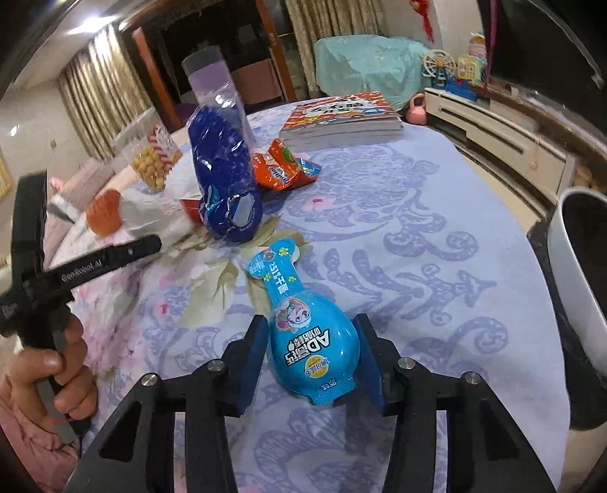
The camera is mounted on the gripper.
viewer distance to the point at <229, 235> - 16.9 cm
light blue drink bottle position in the image - <307, 337>
the orange snack wrapper z distance from camera - 20.3 cm
the point at <189, 109> distance from lens - 237.2 cm
